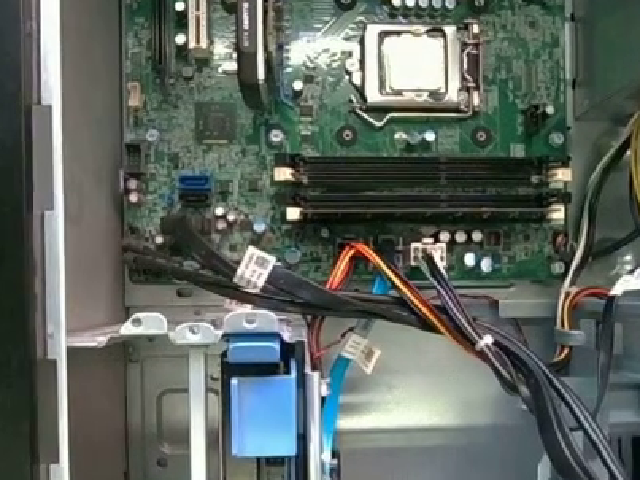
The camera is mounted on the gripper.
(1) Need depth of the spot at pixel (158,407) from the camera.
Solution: 13.7 in
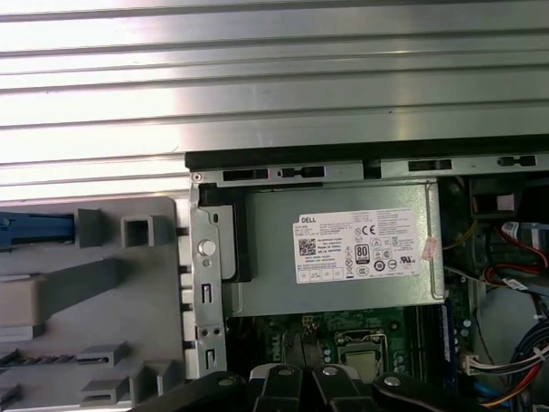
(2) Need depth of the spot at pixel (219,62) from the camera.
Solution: 15.2 in
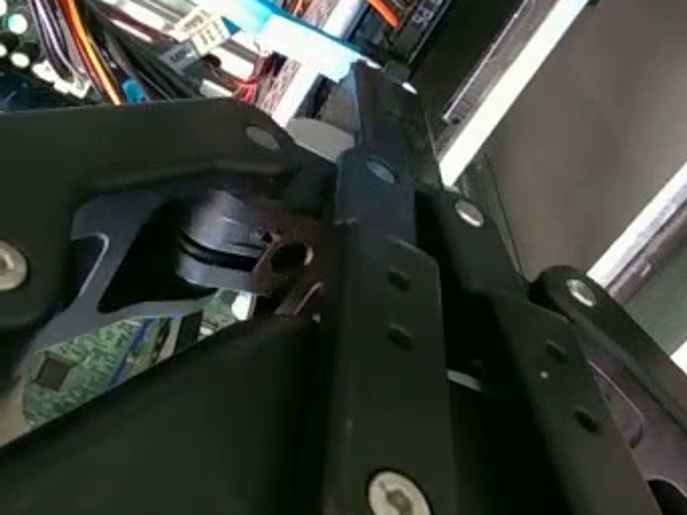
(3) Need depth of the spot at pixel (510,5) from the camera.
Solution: 6.4 in
